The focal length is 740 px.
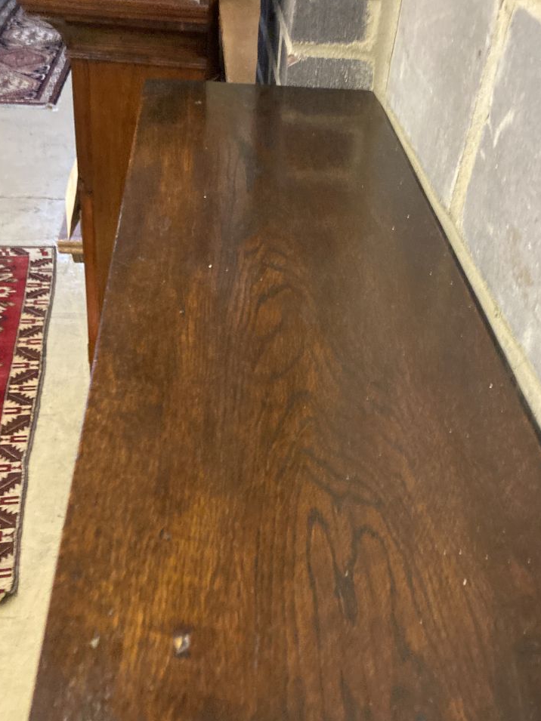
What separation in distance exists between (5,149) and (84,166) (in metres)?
1.99

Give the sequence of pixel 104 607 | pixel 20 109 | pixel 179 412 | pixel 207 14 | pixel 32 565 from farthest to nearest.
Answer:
pixel 20 109, pixel 32 565, pixel 207 14, pixel 179 412, pixel 104 607

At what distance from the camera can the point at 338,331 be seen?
60 centimetres

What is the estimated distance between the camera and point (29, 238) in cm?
264

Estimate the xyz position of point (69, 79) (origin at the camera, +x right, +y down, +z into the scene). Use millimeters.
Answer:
(-1106, -1543, 4066)

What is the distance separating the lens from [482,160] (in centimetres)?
67

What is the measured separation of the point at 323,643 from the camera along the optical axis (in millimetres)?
376

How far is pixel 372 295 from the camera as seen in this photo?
639 mm

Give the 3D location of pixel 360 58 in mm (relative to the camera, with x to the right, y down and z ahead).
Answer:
(128, -428, 1047)

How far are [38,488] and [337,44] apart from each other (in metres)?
1.19

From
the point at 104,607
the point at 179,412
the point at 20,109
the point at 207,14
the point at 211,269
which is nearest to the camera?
the point at 104,607

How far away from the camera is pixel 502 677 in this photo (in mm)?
370

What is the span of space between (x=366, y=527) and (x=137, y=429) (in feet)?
0.53

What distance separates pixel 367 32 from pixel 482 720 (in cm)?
92

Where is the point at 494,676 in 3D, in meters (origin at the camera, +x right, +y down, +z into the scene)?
(0.11, 0.16, 0.37)

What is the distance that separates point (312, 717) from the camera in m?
0.34

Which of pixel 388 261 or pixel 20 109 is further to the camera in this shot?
pixel 20 109

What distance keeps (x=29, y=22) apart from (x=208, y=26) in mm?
4073

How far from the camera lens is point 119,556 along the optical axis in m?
0.41

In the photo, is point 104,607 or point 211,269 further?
point 211,269

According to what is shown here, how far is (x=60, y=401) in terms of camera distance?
1968 mm

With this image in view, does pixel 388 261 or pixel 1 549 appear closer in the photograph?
pixel 388 261

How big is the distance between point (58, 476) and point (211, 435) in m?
1.37
